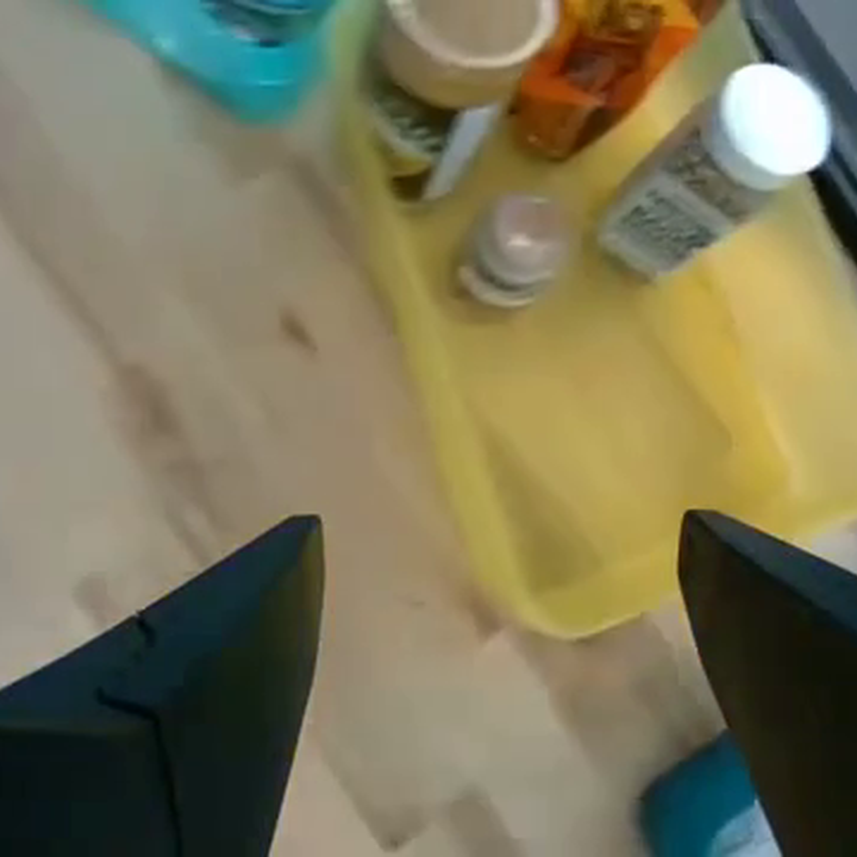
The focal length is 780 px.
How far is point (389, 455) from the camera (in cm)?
33.2
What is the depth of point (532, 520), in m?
0.343
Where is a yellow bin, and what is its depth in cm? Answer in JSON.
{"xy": [636, 403], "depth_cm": 36.7}
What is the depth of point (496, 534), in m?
0.304
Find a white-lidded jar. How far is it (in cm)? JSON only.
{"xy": [748, 141], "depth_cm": 27.7}
